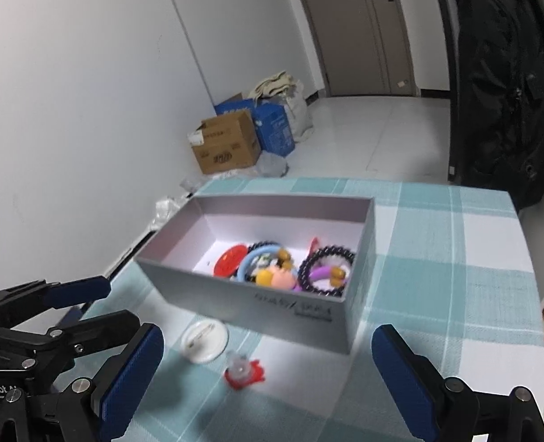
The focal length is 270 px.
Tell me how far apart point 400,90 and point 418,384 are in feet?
8.277

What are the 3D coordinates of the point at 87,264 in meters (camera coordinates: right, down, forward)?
(-0.703, 0.148, 0.867)

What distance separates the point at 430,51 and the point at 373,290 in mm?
2363

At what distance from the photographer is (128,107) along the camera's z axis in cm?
94.0

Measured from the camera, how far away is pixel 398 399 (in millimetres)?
70

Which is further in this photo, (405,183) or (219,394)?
(405,183)

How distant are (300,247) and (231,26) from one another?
1655mm

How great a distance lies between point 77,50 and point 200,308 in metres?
1.084

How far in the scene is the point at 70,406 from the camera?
47 millimetres

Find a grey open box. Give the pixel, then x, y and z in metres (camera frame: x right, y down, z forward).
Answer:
[261,301], at (-0.006, 0.048, 0.161)

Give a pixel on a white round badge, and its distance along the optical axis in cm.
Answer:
[204,341], 19.9 cm

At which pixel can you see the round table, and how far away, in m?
[462,296], 0.166 m

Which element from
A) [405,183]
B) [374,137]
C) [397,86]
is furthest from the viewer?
[397,86]

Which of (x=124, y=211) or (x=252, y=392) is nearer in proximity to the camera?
(x=252, y=392)

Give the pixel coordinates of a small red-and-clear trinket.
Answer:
(244,373)

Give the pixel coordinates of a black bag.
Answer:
[502, 87]

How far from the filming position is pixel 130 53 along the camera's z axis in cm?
88.1

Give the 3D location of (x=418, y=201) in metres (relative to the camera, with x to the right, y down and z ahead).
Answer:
(0.159, -0.024, 0.271)

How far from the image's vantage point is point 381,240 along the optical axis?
9.52 inches

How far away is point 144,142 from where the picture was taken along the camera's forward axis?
3.407ft

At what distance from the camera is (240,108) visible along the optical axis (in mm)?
1274

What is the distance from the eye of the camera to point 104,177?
0.902 meters
